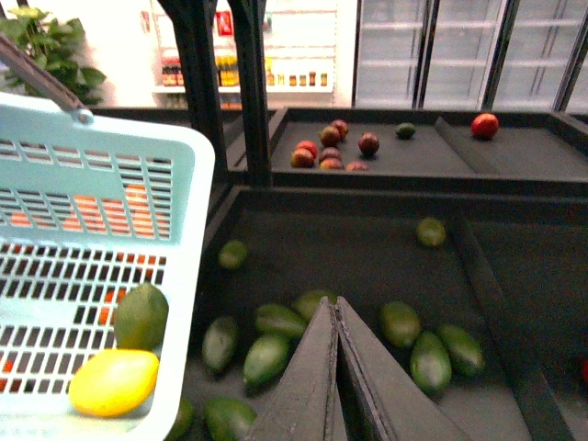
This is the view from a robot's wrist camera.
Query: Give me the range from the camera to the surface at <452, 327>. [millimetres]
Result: The camera is 598 mm from the surface at <452, 327>.
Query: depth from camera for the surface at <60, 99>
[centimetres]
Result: That's 32.1 cm.
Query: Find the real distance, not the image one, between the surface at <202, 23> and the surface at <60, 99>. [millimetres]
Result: Looks like 614 mm.
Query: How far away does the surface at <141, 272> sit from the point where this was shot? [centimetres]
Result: About 47.5 cm.
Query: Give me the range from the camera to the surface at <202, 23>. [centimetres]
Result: Estimated at 82.7 cm.
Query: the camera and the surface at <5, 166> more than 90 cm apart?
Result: No
